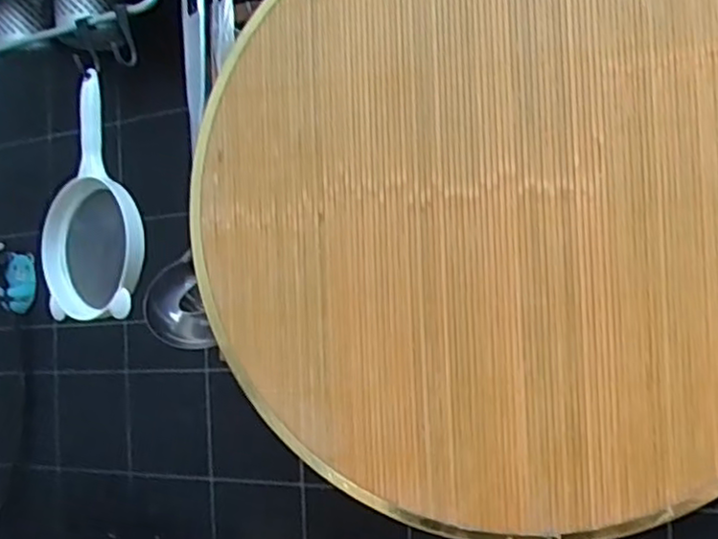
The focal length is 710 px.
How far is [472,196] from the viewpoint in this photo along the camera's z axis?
49.0 cm

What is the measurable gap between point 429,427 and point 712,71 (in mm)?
300

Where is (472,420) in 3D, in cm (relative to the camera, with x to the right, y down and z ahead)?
(7.7, 10.3, 48.4)

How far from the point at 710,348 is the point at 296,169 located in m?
0.304

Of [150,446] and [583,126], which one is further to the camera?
[150,446]

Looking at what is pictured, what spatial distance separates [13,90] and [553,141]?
69.5 centimetres

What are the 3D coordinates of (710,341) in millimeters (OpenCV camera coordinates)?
(226, 47, 456)

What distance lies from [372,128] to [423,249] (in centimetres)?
9.3

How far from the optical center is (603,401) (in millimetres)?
467

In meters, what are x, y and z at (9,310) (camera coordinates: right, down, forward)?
(-0.423, 0.049, 0.857)

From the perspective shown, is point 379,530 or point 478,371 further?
point 379,530

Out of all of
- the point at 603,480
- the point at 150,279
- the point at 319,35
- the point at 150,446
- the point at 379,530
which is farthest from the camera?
the point at 150,446

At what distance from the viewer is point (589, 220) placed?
0.471 metres

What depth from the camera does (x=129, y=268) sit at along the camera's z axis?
1.904ft

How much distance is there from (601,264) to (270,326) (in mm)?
234

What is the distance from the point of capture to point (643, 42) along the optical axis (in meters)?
0.469

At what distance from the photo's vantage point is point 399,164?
0.499 metres

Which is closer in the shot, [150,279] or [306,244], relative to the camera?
[306,244]

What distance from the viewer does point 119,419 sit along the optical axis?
2.585 feet

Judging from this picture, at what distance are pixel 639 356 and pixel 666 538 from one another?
18.6 cm

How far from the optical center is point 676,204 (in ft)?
1.517

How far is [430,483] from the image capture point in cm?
49.0

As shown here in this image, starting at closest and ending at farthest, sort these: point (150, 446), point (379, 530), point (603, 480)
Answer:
1. point (603, 480)
2. point (379, 530)
3. point (150, 446)
